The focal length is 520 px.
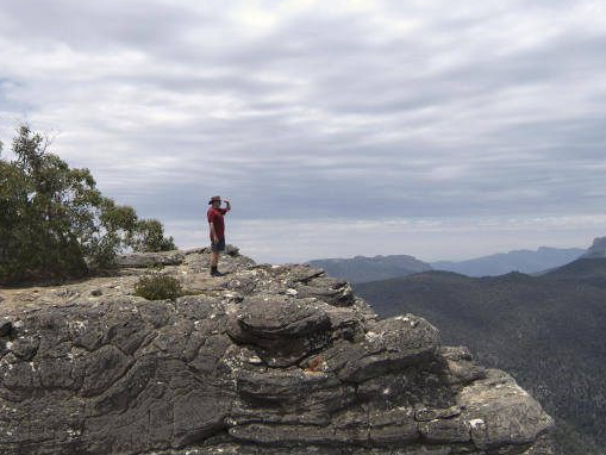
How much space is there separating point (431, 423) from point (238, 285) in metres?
9.80

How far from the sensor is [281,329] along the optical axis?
63.7 feet

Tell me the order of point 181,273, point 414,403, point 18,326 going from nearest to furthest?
1. point 18,326
2. point 414,403
3. point 181,273

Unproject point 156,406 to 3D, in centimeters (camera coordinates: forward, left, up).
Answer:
(1841, 550, -673)

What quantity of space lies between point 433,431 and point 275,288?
343 inches

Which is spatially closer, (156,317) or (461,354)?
(156,317)

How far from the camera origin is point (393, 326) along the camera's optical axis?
2107 centimetres

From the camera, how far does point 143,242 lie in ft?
109

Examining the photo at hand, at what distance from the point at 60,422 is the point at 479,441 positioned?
15.8 metres

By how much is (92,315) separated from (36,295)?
165 inches

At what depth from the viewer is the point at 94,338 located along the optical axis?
18.1 m

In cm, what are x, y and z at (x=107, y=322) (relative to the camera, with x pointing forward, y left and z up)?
(1853, 734, -357)

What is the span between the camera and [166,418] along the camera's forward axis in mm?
18481

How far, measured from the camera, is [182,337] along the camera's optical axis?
19.2m

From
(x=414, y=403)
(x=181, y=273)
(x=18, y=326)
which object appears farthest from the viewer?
(x=181, y=273)

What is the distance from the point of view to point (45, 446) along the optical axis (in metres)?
17.0

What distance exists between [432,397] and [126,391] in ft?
39.8

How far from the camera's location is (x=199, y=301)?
67.1ft

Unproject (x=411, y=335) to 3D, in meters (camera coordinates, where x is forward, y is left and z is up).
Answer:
(20.70, -4.19, -4.33)

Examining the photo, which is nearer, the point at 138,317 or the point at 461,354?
the point at 138,317

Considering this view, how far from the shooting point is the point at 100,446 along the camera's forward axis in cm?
1768

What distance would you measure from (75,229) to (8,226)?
3.26 meters
